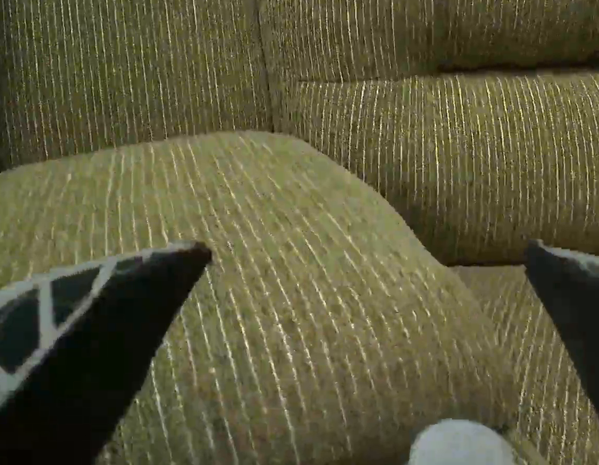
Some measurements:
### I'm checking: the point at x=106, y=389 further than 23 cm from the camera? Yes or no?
no

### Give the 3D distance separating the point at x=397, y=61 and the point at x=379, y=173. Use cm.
11.8

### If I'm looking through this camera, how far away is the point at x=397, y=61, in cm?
50.2

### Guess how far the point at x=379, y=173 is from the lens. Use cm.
51.3

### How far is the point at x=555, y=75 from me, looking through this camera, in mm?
512

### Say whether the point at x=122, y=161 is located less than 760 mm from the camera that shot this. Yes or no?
yes

